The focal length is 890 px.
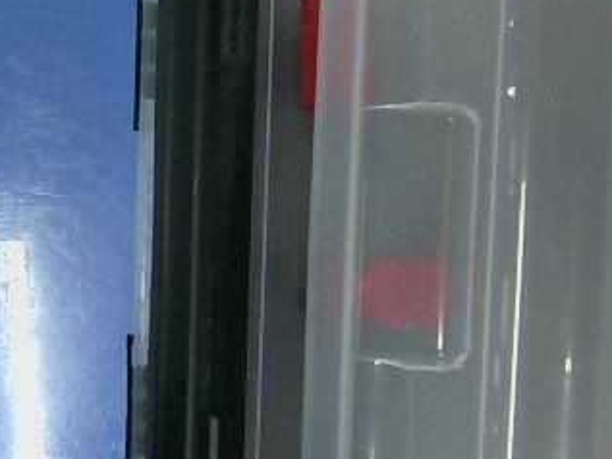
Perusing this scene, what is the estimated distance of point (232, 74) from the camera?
0.935ft

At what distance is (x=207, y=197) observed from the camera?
28.2 cm

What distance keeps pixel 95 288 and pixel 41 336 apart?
3.7 centimetres

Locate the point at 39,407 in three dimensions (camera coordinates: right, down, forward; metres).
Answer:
(-0.136, 0.091, 0.450)

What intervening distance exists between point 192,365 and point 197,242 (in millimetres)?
39

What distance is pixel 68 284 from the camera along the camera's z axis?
1.463ft

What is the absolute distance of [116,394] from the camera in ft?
1.488

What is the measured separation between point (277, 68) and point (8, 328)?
0.189 meters

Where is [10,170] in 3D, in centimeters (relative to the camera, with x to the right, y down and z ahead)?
(-14.8, -2.9, 43.8)

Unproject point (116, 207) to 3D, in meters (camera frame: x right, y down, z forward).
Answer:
(-0.096, -0.011, 0.445)

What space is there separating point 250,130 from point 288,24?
169 mm

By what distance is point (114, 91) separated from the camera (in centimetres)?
44.0

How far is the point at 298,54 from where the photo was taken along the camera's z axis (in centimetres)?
44.4

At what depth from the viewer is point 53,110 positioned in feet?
1.437

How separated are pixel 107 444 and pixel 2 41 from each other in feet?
0.694

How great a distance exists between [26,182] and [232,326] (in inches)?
7.75

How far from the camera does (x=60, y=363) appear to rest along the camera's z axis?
17.68 inches

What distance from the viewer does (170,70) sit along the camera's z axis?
275 mm
